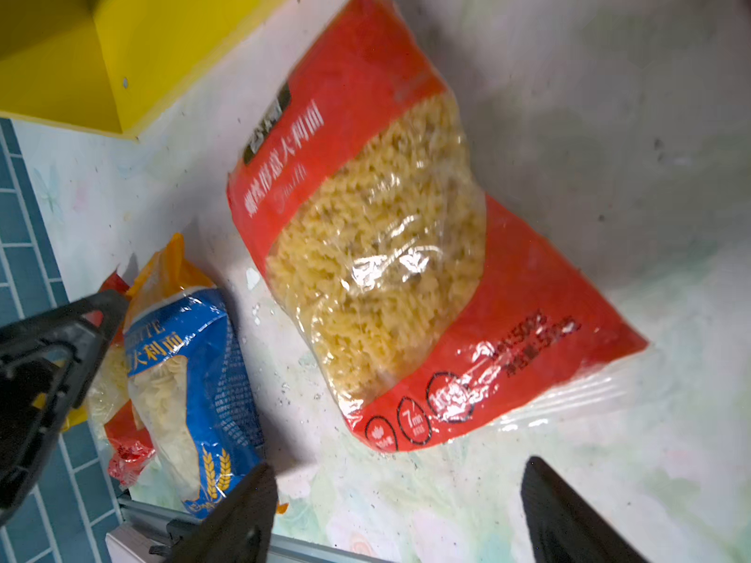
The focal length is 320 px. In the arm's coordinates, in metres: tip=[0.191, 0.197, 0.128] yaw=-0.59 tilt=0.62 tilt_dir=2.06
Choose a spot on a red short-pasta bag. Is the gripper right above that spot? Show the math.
Red short-pasta bag: pixel (448, 317)
Spot straight below the gripper: (453, 395)
Error right in the image ≈ -0.006 m
Error up in the image ≈ 0.030 m
Image right, in the arm's axes = (cos(yaw), sin(yaw)) = (cos(-0.59), sin(-0.59)) = (0.831, -0.556)
Image up, in the arm's axes = (-sin(yaw), cos(yaw)) = (0.556, 0.831)
Move = error right × image right + error up × image up = -0.006 × (0.831, -0.556) + 0.030 × (0.556, 0.831) = (0.012, 0.028) m
Target = tip + move = (0.191, 0.197) + (0.012, 0.028) = (0.203, 0.225) m
Length of the move = √(0.012² + 0.028²) = 0.030 m
Lined up (within 0.02 m)? 0.030 ≥ 0.02, so no
